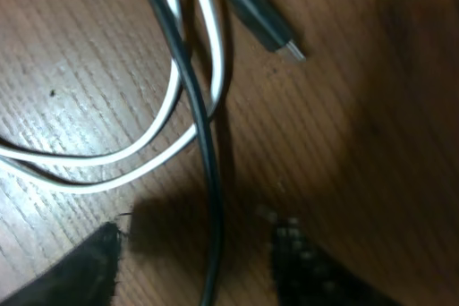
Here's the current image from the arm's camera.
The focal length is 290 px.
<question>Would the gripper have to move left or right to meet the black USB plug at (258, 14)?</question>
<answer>Right.</answer>
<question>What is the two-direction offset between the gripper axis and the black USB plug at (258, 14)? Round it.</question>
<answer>2 cm to the right, then 7 cm up.</answer>
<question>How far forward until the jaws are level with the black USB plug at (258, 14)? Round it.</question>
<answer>About 2 cm.</answer>
